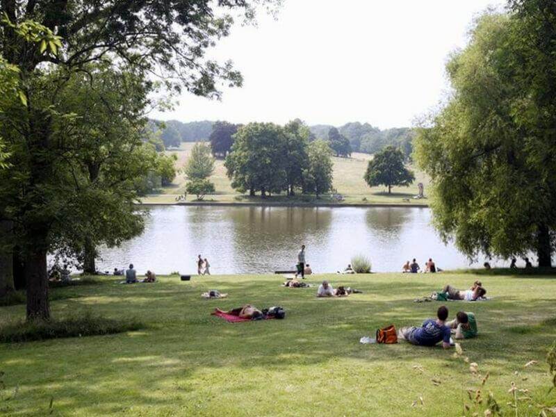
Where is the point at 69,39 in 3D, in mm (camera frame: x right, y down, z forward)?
(-7220, -5851, 18703)

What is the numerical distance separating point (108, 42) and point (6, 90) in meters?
12.9

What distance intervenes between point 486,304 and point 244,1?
46.8 feet

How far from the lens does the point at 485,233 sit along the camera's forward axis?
31.4 m

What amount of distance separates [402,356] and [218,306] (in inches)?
356

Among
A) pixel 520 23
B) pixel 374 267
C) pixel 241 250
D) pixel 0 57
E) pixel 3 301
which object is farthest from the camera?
pixel 241 250

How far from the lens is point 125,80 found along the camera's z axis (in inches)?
905

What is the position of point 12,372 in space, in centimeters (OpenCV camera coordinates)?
(-507, 315, 1035)

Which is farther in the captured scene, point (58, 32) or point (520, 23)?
point (58, 32)

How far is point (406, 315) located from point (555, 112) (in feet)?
21.9

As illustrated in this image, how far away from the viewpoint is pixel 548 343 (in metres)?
11.1

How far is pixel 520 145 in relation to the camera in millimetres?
29094

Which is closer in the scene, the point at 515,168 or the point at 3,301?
the point at 3,301

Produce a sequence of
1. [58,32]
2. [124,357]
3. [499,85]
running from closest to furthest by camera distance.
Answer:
[124,357], [58,32], [499,85]

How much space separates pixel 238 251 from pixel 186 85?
29024 mm

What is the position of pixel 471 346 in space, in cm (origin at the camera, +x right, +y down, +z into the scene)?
(398, 284, 1112)

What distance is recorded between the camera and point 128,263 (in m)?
45.0

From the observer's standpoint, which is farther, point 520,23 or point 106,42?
point 106,42

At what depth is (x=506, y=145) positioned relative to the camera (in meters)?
29.6

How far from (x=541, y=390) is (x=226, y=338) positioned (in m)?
7.34

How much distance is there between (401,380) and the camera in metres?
8.89

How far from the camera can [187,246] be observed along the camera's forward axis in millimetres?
54656

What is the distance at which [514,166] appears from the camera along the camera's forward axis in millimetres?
29906
